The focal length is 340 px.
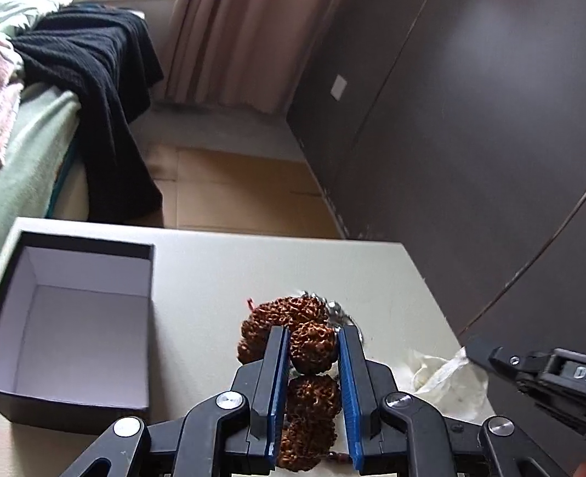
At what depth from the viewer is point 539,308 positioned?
1.606 feet

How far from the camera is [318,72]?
4.523 ft

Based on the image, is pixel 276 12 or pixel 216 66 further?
pixel 216 66

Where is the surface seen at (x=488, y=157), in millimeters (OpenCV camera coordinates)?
(416, -176, 621)

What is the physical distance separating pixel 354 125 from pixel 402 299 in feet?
2.98

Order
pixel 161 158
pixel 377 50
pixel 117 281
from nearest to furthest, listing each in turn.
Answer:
pixel 117 281 < pixel 377 50 < pixel 161 158

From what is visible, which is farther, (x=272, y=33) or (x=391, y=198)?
(x=272, y=33)

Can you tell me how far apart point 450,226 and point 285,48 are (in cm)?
109.6

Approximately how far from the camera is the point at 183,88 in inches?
52.41

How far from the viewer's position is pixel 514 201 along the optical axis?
560mm

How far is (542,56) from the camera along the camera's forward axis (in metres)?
0.47

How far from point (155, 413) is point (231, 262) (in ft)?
0.49

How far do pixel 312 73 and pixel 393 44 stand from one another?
0.58 meters

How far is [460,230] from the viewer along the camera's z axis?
0.69m

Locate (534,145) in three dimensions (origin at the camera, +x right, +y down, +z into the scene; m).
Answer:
(0.464, -0.185, 0.515)

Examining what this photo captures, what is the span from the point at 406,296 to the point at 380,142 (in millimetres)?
746

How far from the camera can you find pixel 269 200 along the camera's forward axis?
3.718 feet

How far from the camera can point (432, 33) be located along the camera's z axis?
2.502 ft

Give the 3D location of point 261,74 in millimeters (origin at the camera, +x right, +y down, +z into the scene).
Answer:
(-150, -748, 1417)

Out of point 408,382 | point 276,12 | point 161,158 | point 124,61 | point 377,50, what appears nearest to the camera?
point 408,382

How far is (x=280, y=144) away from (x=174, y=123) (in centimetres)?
48.1

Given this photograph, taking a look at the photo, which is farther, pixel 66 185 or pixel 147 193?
pixel 147 193

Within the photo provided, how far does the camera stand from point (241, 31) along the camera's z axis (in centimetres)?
123.4
